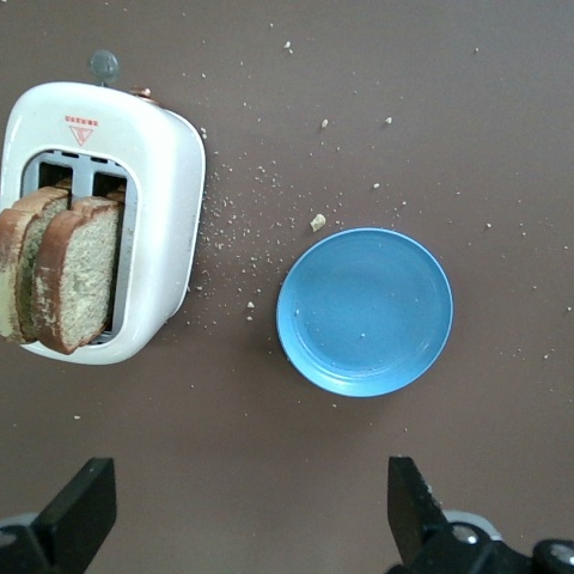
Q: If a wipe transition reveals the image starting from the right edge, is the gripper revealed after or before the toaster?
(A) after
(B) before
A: B
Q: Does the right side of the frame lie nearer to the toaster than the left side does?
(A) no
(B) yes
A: A
